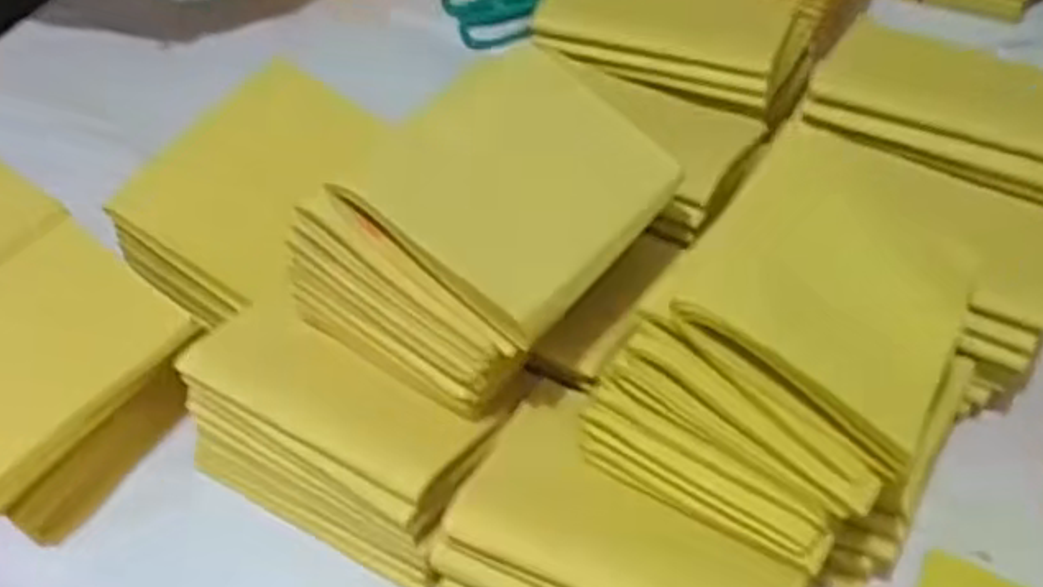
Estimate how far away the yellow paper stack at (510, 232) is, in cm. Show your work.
Edge pixels: (575, 66), (339, 341)
Physical size ≈ 18.4 cm
Size in pixels = sqrt((575 - 339)^2 + (341 - 66)^2) = 362 px
Focal length ≈ 1010 px
Depth = focal length * physical size / size in pixels = 1010 * 18.4 / 362 = 51.3 cm
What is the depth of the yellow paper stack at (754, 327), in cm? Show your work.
Edge pixels: (813, 141), (639, 491)
Physical size ≈ 18.4 cm
Size in pixels = sqrt((813 - 639)^2 + (491 - 141)^2) = 391 px
Depth = focal length * physical size / size in pixels = 1010 * 18.4 / 391 = 47.5 cm
